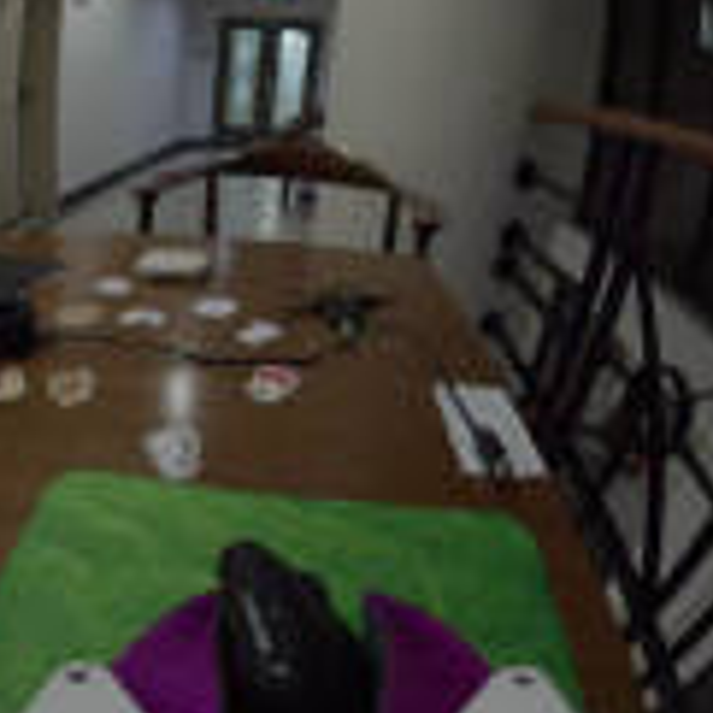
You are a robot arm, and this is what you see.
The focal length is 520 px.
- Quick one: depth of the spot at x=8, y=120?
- 2534 millimeters
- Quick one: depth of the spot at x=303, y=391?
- 349 millimeters
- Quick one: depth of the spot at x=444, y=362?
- 423 millimeters
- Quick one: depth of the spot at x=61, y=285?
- 449 millimeters
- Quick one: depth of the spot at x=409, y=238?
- 1541 millimeters
